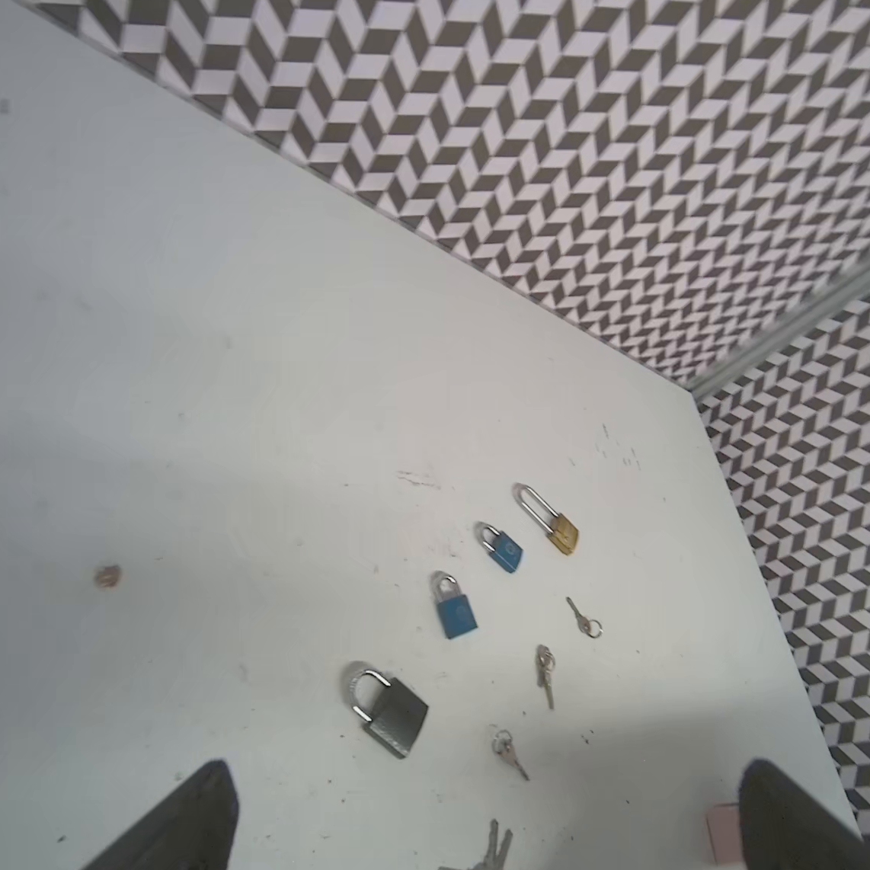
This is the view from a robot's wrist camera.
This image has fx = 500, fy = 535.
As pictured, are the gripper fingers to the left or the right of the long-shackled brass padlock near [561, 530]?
left
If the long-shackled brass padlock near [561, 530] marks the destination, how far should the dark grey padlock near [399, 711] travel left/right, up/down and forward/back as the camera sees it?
right: 12.2 cm, up: 8.8 cm, forward: 16.9 cm
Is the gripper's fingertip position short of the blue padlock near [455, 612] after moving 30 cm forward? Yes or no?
no
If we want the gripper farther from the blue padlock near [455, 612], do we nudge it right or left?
right
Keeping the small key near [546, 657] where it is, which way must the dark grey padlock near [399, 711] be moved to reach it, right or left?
right
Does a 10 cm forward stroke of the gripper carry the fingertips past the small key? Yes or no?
no
